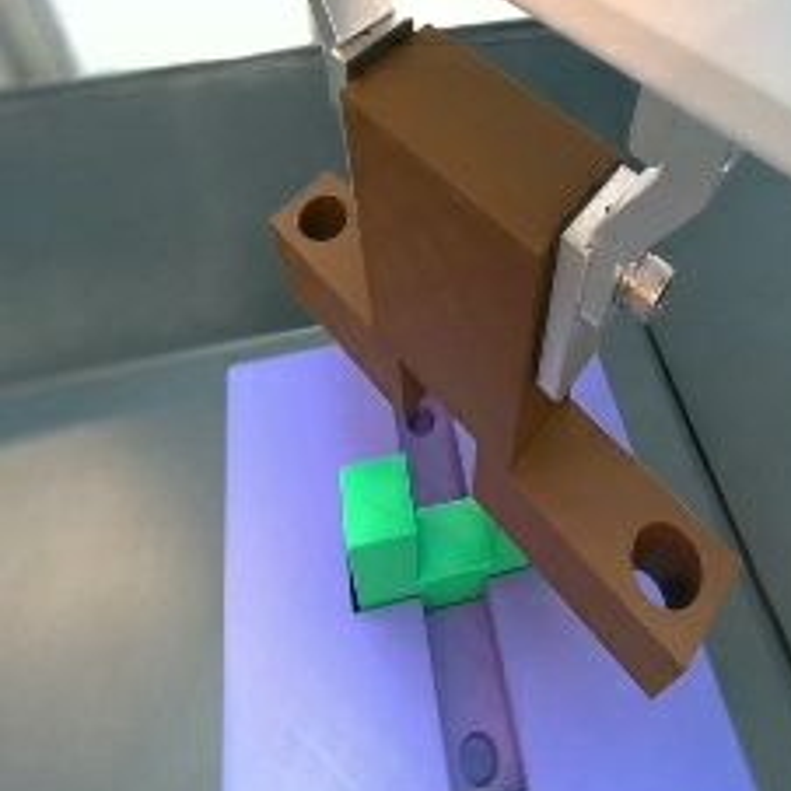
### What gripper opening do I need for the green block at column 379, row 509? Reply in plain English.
A grasp on the green block at column 379, row 509 requires a jaw opening of about 2.9cm.

